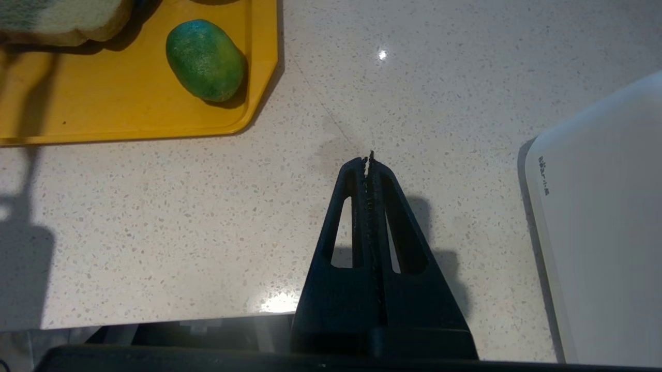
which nearer the spot at pixel x=444, y=97 vs the spot at pixel x=535, y=191 = spot at pixel x=535, y=191
nearer the camera, the spot at pixel x=122, y=34 or the spot at pixel x=189, y=29 = spot at pixel x=189, y=29
the spot at pixel x=444, y=97 to the spot at pixel x=189, y=29 dist (centimeters) = 24.9
more distant of the spot at pixel x=126, y=139 / the spot at pixel x=568, y=279 = spot at pixel x=126, y=139
the spot at pixel x=299, y=127 depth value (centimeters) = 32.8
the spot at pixel x=126, y=139–the spot at pixel x=122, y=34 distance (centimeters) = 12.3
